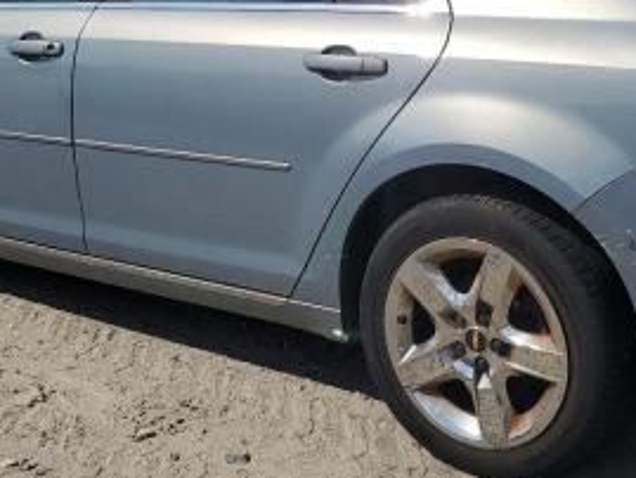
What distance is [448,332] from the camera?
3187 mm

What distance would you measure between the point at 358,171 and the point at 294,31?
0.45 m

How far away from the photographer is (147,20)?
3.74 meters

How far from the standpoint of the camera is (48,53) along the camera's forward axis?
393cm

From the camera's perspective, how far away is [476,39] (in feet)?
10.0

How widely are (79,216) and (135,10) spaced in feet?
2.23

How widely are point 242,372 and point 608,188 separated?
5.15 feet

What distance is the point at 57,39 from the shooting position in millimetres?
3930

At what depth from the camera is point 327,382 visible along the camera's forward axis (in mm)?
3914

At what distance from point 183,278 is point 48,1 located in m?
1.05

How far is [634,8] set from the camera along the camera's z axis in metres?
2.88

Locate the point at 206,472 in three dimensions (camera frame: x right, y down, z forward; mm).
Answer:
(-290, 610, 3373)

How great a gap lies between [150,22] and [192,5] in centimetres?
15

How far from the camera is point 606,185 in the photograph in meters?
2.83

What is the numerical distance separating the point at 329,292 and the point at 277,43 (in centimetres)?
69

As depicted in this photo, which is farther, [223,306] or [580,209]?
[223,306]

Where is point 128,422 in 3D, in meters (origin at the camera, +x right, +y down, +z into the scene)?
(-0.54, 0.52, 3.67)

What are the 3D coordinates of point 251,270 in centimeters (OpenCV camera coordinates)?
(-19, 9, 359)

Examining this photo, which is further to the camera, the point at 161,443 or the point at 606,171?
the point at 161,443

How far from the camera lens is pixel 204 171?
3593mm
